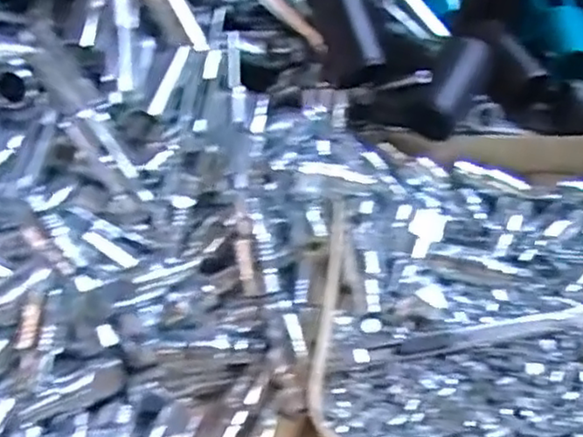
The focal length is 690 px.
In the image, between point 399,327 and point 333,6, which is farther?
point 333,6

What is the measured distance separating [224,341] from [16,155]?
167 millimetres

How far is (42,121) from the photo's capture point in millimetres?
411

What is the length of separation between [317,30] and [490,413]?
265 mm

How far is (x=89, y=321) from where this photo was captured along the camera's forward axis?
373 millimetres

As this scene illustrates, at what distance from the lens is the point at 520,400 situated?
320 millimetres

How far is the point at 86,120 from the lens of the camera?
409 mm

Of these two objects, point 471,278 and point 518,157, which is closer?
point 471,278

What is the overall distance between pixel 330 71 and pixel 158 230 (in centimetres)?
15.0

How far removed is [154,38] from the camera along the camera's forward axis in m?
0.47

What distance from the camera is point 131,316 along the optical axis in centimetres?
37.7

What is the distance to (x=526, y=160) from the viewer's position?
0.45 m

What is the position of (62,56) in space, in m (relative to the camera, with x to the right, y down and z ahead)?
(-0.144, -0.102, 0.441)

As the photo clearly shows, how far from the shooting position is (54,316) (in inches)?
14.19

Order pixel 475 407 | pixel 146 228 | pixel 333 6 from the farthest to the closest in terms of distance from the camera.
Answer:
1. pixel 333 6
2. pixel 146 228
3. pixel 475 407

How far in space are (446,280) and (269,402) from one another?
0.384 feet

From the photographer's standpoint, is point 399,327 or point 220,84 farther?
point 220,84

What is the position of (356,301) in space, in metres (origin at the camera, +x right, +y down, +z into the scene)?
(0.035, 0.045, 0.367)

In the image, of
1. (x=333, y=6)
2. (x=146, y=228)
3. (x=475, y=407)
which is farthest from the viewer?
(x=333, y=6)

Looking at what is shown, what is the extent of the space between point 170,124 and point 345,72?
0.368 feet

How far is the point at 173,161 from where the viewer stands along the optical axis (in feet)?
1.32

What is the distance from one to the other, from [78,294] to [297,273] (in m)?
0.12

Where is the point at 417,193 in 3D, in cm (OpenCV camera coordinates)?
(7.9, -1.6, 43.2)
